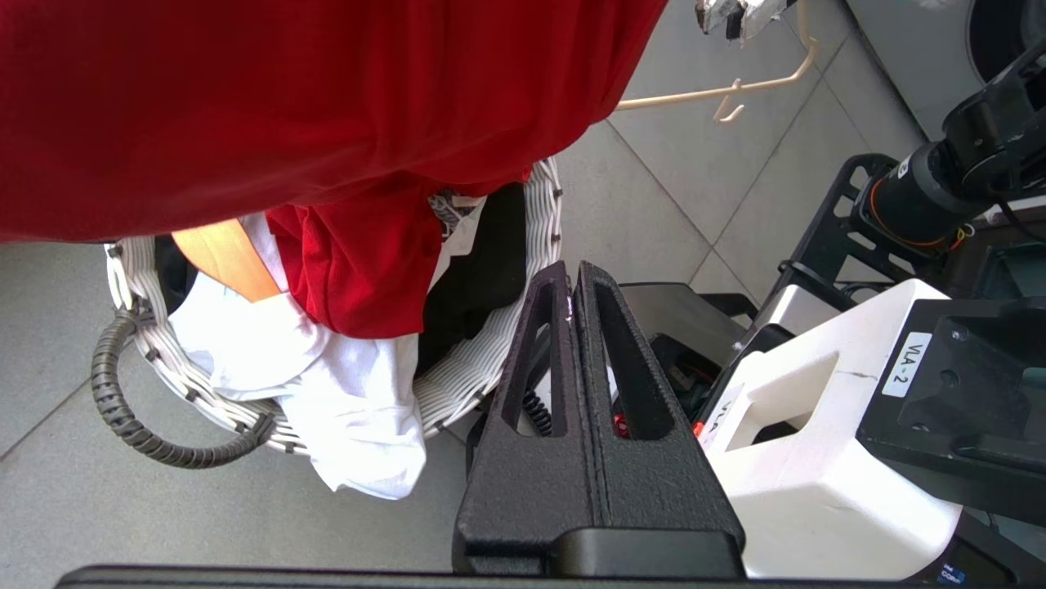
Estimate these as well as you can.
What is the direct line distance between the basket at x=452, y=387 and the garment at x=480, y=283 in cm?
Answer:
10.3
How long is the garment at x=480, y=283, as best you can tell in cm?
Answer:
18.2
